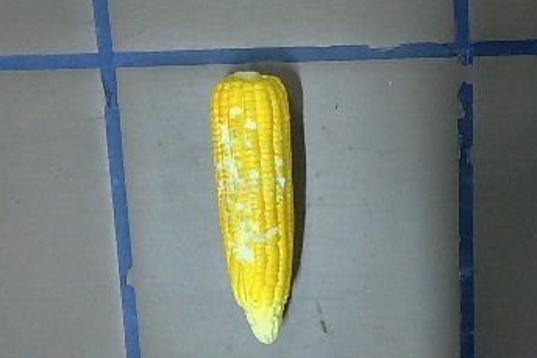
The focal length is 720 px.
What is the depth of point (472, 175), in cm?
49.1
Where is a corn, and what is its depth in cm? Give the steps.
Pixel: (252, 132)
Edge pixels: (248, 72), (260, 342)
Size in pixels = √((260 − 248)² + (342 − 72)²) = 270 px
Real size ≈ 17.9 cm
Depth = focal length × real size ÷ size in pixels = 720 × 17.9 ÷ 270 = 47.7 cm
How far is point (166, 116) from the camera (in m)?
0.486
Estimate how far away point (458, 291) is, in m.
0.506
